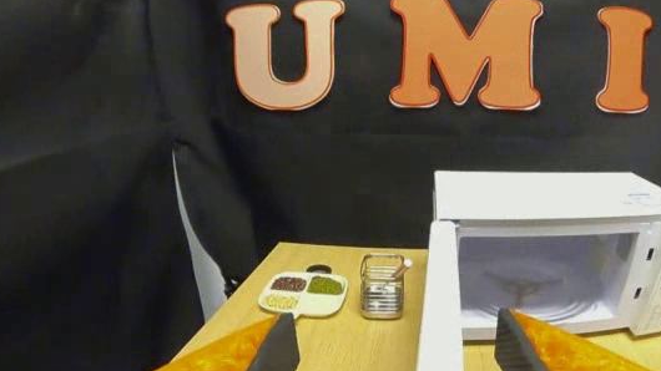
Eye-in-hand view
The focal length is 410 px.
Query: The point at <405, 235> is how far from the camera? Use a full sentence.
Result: The distance between the lens and the point at <405, 235> is 102.9 centimeters.
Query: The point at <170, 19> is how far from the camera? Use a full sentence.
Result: The distance between the lens and the point at <170, 19> is 99.9 centimeters.
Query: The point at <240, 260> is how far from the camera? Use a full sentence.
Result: The distance between the lens and the point at <240, 260> is 124.2 centimeters.
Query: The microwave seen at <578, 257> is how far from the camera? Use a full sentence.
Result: The distance between the lens and the microwave seen at <578, 257> is 64.8 centimeters.
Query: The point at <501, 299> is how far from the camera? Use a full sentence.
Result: The distance between the lens and the point at <501, 299> is 59.4 centimeters.
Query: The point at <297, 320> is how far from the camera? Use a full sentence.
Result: The distance between the lens and the point at <297, 320> is 67.3 centimeters.
